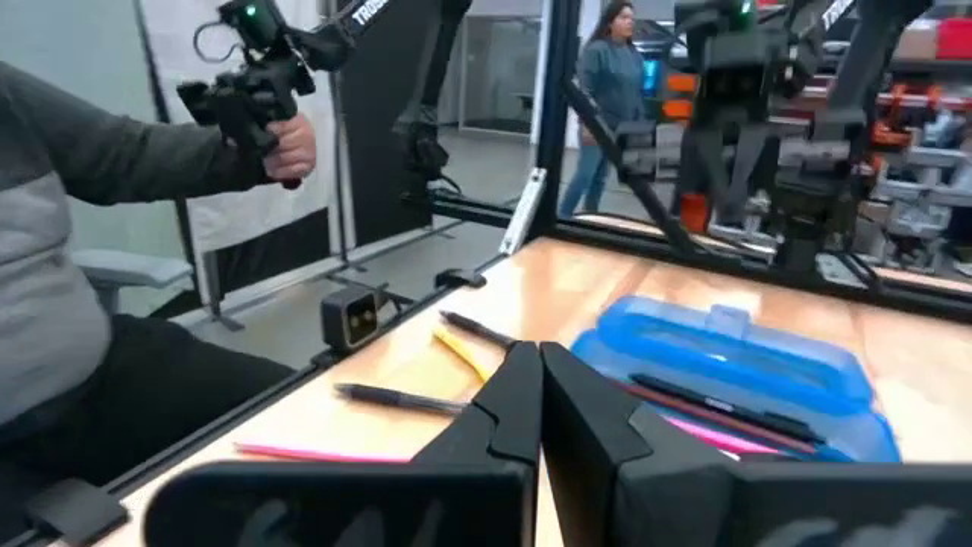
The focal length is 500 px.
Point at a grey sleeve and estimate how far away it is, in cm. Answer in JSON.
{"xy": [126, 160], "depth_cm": 57.7}
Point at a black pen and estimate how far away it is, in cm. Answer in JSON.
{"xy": [366, 394], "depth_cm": 38.3}
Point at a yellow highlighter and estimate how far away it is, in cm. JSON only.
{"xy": [441, 333], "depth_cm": 47.9}
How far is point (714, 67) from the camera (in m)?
0.390
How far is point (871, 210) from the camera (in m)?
1.874
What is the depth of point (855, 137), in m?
0.390
